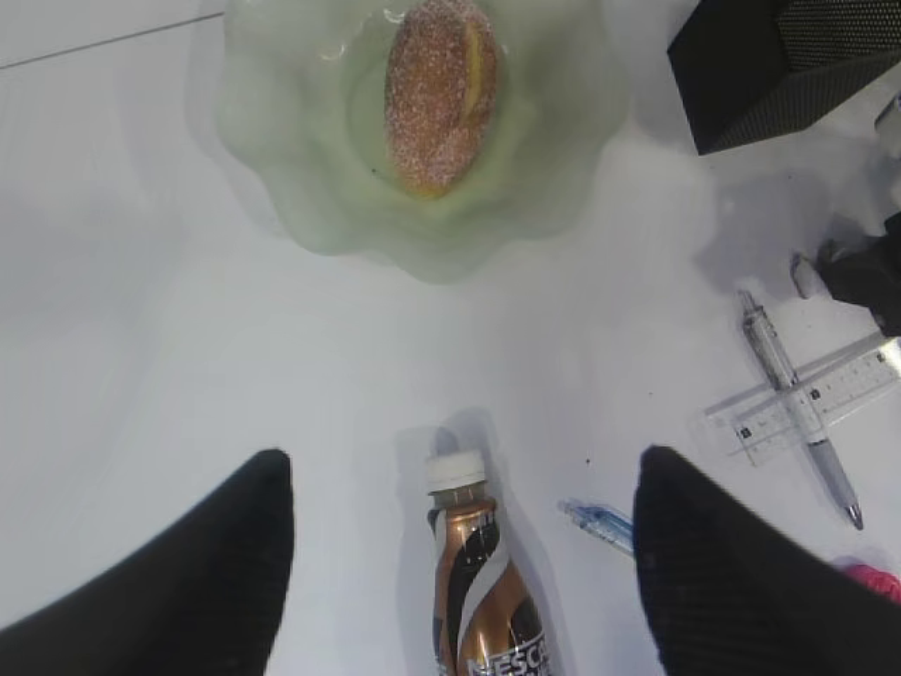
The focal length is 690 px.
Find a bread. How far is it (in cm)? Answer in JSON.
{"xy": [442, 62], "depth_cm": 36.0}
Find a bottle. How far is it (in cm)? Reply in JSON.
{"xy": [486, 630], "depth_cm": 33.8}
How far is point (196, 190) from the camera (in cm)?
41.3
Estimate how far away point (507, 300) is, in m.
0.414
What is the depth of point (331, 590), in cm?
38.8
